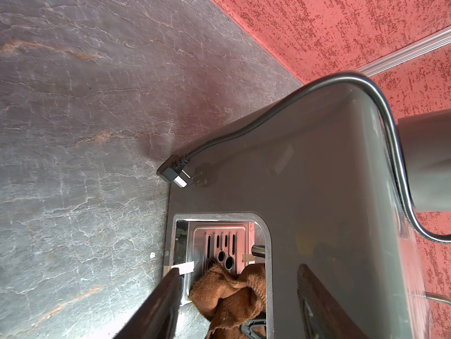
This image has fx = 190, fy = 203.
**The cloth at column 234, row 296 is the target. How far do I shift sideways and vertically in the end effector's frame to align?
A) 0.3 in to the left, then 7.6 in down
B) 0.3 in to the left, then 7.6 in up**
A

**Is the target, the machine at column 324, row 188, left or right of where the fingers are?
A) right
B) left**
A

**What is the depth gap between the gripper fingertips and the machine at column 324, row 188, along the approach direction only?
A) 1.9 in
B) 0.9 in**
A

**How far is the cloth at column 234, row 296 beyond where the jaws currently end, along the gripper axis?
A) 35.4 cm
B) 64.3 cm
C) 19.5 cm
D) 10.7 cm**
D

